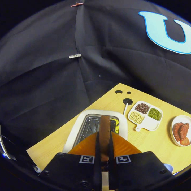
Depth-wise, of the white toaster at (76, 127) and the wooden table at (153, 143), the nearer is the white toaster.
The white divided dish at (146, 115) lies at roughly 327 millimeters from the camera.
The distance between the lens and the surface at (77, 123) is 181 millimeters.
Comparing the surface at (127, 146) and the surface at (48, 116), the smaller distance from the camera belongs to the surface at (127, 146).
